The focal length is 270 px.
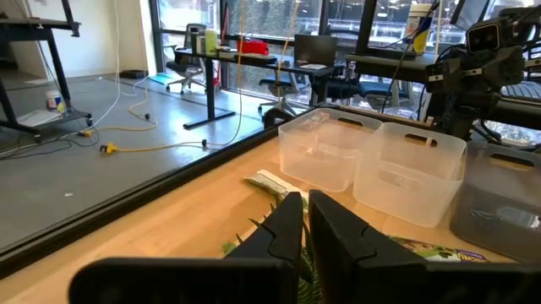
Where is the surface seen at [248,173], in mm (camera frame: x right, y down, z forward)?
(-43, 33, 485)

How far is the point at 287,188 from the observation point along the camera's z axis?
0.42 meters

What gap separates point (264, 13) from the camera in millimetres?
3372

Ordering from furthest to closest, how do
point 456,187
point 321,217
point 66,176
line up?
point 66,176 → point 456,187 → point 321,217

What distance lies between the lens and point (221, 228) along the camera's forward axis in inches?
13.90

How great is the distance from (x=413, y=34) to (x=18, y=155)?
8.995ft

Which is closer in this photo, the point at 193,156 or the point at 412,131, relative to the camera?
the point at 412,131

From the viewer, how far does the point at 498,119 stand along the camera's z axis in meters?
0.81

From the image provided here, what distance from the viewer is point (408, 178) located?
0.36 metres

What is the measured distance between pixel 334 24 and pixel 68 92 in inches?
117.55

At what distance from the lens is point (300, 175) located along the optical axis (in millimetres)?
457

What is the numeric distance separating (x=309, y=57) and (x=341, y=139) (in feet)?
5.74

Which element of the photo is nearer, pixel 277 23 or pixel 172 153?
pixel 172 153

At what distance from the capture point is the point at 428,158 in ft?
1.77

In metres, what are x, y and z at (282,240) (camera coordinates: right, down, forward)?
(0.002, 0.021, 0.066)

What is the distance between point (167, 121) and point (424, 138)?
8.895 feet

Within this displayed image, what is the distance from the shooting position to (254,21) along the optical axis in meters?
3.44

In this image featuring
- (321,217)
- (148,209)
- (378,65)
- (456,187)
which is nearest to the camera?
(321,217)

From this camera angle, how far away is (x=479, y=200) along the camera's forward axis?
0.44 meters

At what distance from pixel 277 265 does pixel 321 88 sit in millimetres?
2338

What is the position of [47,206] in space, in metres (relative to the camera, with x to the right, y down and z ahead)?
(-1.296, 0.297, 1.557)

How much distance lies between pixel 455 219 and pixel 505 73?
9.88 inches

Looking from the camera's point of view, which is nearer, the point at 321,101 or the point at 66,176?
the point at 66,176
